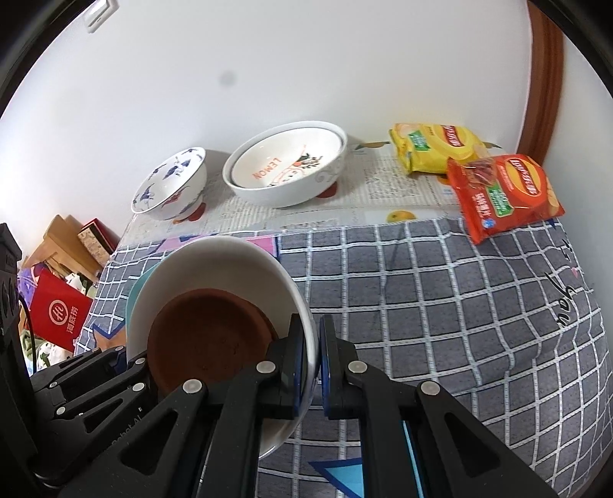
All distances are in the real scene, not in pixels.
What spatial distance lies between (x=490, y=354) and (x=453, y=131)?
34.1cm

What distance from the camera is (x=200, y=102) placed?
339mm

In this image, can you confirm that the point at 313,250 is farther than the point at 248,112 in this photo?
No

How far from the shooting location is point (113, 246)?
25.67 inches

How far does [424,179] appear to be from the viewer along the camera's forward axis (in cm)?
32.5

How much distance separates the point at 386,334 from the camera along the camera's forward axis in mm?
218

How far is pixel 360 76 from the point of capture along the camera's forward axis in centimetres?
30.6

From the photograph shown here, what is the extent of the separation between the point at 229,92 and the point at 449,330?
492mm

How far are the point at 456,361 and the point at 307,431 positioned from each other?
0.158m

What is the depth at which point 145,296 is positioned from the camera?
0.123 m

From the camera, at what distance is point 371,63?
28.3cm

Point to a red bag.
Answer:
(57, 314)

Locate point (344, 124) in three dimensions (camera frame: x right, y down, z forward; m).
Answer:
(0.062, -0.255, 0.387)

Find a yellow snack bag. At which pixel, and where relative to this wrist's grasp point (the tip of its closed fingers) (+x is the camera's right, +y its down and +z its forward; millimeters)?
[436, 147], offset (190, -210, 163)

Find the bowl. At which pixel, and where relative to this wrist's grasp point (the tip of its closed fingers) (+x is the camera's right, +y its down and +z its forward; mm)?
[226, 264], offset (-50, -34, 3)

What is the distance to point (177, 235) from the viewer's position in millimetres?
379

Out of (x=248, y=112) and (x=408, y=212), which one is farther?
(x=248, y=112)

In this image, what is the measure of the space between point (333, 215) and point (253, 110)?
265 mm

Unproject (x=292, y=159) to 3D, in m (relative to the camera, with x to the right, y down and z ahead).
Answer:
(-0.033, -0.185, 0.399)

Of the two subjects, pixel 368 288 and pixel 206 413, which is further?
pixel 368 288
